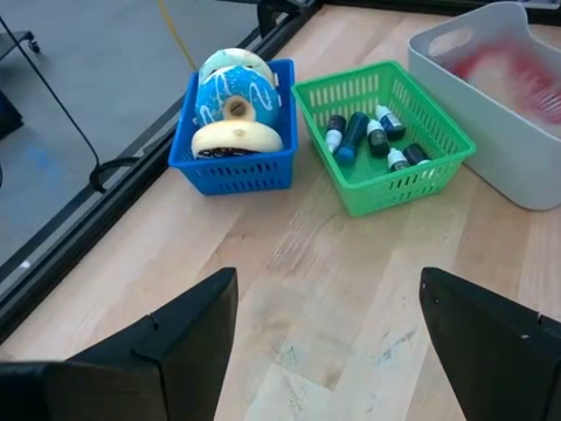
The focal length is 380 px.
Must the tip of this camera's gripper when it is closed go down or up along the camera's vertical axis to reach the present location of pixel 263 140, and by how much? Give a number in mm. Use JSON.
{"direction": "up", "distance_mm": 79}

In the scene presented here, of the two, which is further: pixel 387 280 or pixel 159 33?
pixel 159 33

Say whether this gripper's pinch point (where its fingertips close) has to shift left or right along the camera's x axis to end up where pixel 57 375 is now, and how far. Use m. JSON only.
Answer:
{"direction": "left", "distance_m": 0.036}

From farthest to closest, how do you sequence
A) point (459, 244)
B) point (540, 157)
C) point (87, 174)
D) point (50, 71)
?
point (50, 71), point (87, 174), point (459, 244), point (540, 157)

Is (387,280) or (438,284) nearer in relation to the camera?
(438,284)

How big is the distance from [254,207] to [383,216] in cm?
12.0

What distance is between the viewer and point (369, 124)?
385 mm

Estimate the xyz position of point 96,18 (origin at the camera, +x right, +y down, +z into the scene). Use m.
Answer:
(-1.384, -1.449, 2.888)

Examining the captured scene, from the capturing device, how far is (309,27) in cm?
57.4

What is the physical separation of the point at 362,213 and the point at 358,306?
8.6 centimetres

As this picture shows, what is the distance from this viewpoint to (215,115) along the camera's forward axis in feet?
1.24

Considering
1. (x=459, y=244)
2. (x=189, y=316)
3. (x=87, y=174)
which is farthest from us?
(x=87, y=174)

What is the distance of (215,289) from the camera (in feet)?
0.29

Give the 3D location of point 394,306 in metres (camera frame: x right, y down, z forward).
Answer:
(0.085, 0.072, 0.279)

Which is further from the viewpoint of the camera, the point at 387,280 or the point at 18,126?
the point at 18,126

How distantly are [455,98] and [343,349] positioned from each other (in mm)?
225

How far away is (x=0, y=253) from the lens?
4.933 feet

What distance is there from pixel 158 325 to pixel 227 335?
0.03m

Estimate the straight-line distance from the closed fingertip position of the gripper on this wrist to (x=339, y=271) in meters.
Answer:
0.20

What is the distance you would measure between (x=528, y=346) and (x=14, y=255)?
1776 millimetres

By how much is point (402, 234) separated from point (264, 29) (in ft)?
1.45

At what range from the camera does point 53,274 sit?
334 millimetres

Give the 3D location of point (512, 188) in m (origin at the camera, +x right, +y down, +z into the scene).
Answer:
(0.195, -0.018, 0.309)

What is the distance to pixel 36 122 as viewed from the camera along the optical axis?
2073mm

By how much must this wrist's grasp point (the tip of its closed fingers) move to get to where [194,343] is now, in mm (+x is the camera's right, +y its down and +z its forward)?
(-30, 5, -36)

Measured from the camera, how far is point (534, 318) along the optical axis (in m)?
0.07

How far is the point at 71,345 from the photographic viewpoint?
299mm
